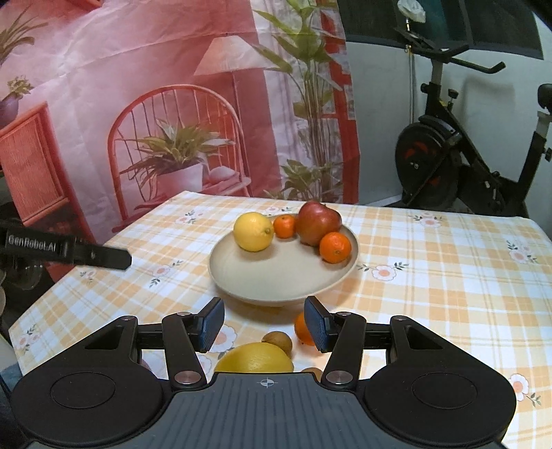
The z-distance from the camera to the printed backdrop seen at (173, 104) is 62 centimetres.
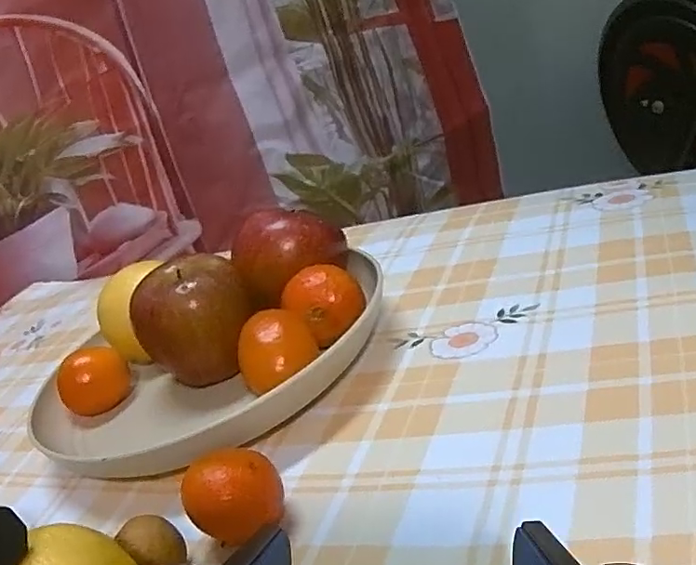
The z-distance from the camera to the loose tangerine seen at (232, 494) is 22 centimetres.
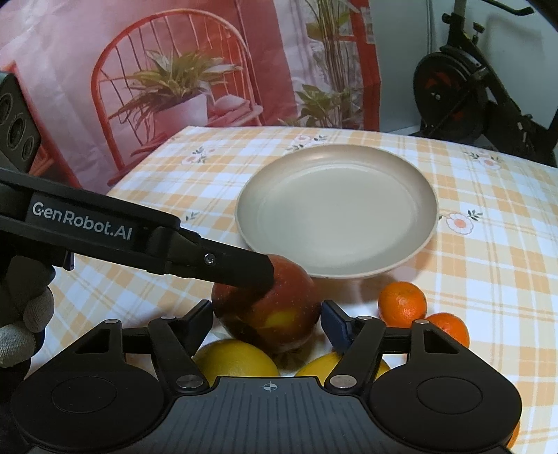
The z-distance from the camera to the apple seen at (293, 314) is 13 centimetres.
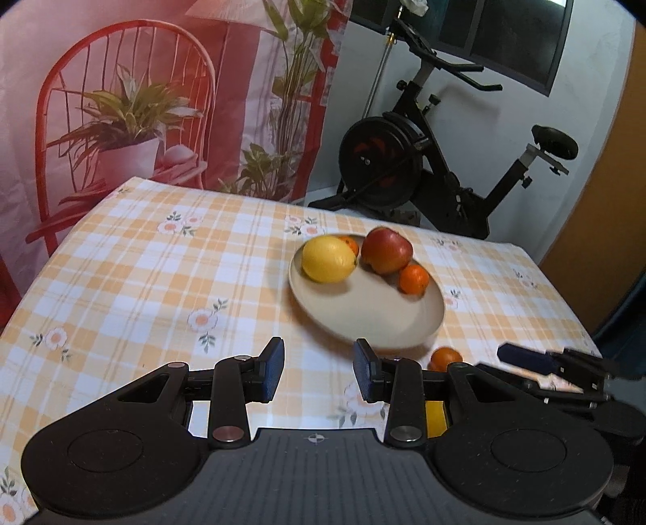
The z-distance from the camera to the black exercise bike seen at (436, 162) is 119 centimetres.
